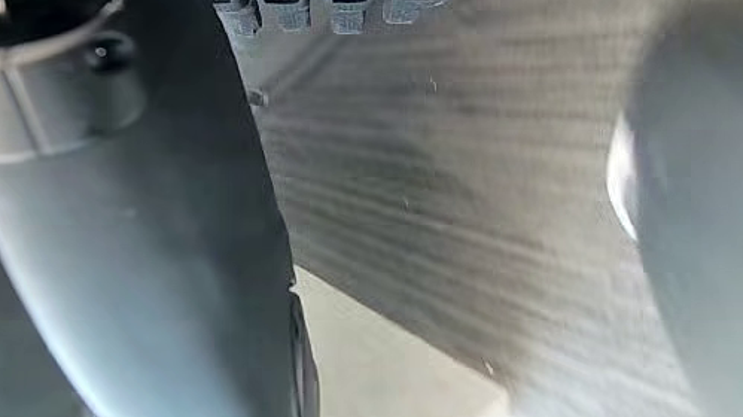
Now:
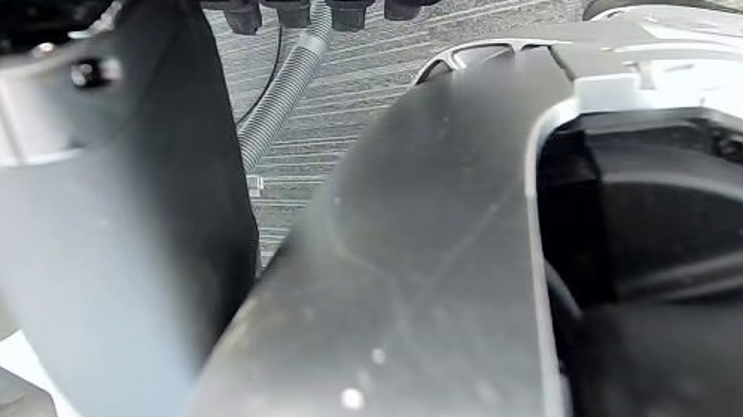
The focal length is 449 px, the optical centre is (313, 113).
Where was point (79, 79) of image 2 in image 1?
moved
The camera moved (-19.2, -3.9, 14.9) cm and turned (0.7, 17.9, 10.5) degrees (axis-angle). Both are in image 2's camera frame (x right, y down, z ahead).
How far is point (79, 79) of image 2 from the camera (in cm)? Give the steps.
In image 1: it moved, so can't triangulate
Depth by eye ≈ 4.8 cm
